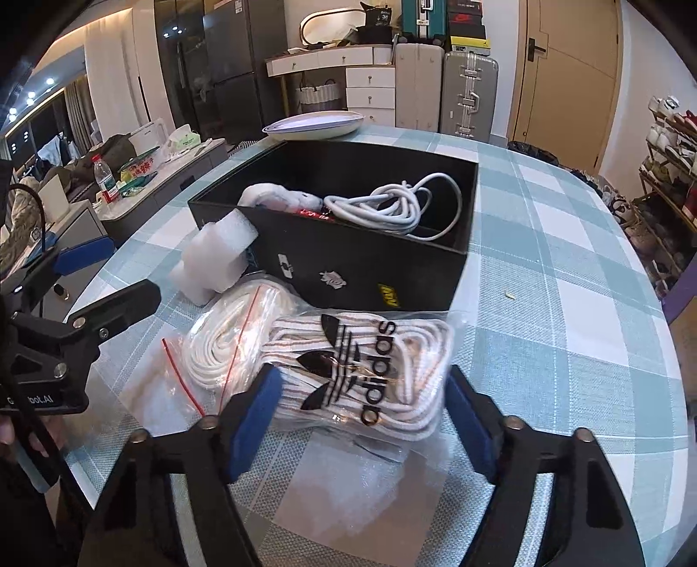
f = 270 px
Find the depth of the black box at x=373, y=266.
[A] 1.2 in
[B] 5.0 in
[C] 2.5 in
B

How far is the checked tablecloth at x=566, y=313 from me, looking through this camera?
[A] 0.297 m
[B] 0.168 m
B

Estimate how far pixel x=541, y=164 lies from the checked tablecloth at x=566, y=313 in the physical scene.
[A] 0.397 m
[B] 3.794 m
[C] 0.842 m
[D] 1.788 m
A

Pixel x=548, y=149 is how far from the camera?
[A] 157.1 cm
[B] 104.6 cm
A

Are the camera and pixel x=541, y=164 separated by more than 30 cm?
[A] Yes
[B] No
A

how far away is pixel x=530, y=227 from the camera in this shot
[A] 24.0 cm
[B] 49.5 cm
A

